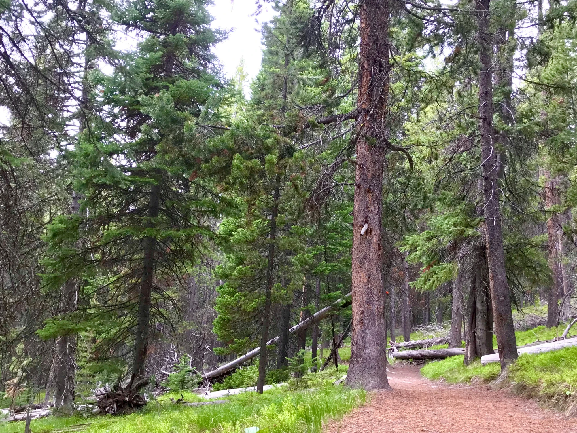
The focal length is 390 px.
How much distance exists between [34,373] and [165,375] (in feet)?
25.6

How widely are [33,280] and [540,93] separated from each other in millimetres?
16247

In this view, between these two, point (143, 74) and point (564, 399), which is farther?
point (143, 74)

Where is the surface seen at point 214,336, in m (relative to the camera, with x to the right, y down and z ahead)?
(-5.01, 8.17, 26.25)

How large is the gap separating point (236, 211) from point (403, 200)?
508 cm

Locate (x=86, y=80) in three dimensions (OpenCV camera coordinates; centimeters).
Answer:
(-540, -362, 1047)

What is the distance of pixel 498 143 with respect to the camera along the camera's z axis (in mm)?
10807

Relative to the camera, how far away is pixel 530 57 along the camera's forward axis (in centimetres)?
969

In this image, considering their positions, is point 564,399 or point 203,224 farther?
point 203,224

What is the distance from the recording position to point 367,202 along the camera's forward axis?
7.87m

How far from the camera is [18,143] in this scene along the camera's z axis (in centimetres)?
855

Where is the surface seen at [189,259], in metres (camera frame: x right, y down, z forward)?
(-2.69, 1.16, 10.59)

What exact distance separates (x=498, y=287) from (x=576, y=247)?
15.5ft

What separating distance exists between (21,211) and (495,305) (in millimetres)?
10777

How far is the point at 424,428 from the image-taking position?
465cm

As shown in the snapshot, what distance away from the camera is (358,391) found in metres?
6.31

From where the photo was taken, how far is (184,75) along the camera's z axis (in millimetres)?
11472

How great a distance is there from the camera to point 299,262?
12284 millimetres

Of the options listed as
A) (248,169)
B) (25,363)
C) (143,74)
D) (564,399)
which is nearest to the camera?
(564,399)

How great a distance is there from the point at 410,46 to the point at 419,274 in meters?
19.8

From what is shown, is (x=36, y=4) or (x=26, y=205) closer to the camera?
(x=36, y=4)

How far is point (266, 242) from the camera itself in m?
10.6

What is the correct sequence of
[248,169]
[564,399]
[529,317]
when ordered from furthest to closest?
[529,317] → [248,169] → [564,399]
